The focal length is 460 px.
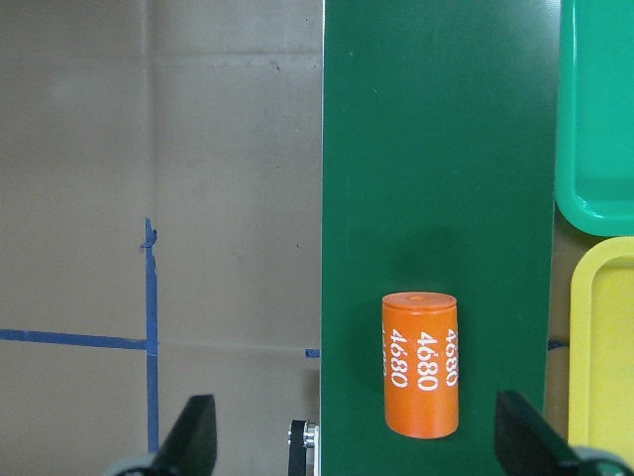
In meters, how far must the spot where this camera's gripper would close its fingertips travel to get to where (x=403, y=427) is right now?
0.127

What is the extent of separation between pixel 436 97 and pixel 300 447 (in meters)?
0.266

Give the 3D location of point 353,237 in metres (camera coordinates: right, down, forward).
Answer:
(0.020, 0.002, 0.304)

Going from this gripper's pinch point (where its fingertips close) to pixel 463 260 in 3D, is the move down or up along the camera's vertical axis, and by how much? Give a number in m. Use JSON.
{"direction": "up", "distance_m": 0.044}

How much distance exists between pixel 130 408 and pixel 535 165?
0.387 metres

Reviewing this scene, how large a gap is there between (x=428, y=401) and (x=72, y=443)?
0.346 metres

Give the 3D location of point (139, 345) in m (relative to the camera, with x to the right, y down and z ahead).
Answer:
(-0.163, 0.098, 0.406)

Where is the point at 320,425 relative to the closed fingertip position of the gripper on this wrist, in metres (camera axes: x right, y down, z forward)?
(-0.013, 0.072, 0.158)

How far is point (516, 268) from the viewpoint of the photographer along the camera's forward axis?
29.5 centimetres

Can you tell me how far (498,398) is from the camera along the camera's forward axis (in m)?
0.142

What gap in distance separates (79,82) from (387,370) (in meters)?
0.350

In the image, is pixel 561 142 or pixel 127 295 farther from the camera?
pixel 127 295

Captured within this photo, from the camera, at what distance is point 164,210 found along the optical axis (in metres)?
0.394

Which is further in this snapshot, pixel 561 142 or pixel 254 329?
pixel 254 329

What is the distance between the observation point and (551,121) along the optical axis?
0.286m

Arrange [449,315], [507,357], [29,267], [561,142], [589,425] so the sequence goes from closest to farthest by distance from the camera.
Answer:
[449,315], [507,357], [561,142], [589,425], [29,267]

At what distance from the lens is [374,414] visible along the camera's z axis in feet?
1.023

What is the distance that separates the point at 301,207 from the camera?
379 mm

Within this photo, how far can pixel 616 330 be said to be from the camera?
13.98 inches

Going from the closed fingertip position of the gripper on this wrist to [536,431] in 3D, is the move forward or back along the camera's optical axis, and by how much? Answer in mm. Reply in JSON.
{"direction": "back", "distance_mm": 41}

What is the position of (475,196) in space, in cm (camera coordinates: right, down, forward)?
(9.8, -2.4, 29.5)

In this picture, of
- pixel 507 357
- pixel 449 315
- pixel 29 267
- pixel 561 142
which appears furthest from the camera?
pixel 29 267

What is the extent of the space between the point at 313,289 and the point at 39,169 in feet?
0.875

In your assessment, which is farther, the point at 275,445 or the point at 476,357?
the point at 275,445

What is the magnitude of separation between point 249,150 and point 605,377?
1.110ft

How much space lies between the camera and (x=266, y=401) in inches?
15.58

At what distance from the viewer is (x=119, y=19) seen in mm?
387
